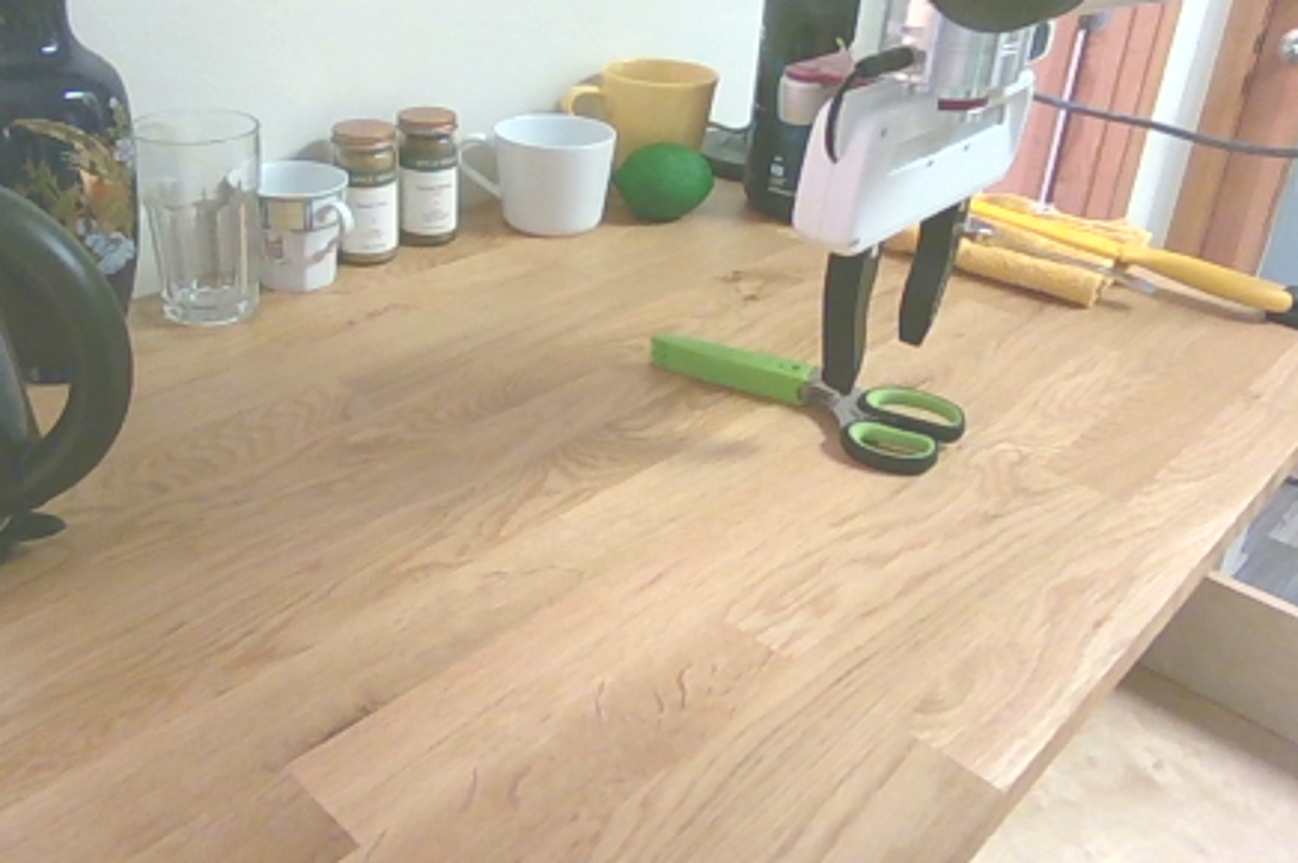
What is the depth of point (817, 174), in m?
0.57
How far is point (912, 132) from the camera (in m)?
0.59
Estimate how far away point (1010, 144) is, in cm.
68.9
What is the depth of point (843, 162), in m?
0.56
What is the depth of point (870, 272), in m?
0.62
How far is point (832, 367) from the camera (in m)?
0.66
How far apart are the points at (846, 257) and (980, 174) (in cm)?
11.6
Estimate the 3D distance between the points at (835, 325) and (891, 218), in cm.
7.5
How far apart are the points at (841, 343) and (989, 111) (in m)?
0.16
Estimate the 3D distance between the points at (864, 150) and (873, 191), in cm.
2.8
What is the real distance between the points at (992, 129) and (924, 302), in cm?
11.2
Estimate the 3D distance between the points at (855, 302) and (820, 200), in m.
0.08
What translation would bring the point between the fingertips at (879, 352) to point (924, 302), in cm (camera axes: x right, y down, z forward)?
3.2, -3.1, 1.4
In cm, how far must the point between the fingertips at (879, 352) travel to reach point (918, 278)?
5.4
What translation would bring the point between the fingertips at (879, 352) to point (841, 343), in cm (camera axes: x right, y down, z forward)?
-3.4, -0.7, -4.4
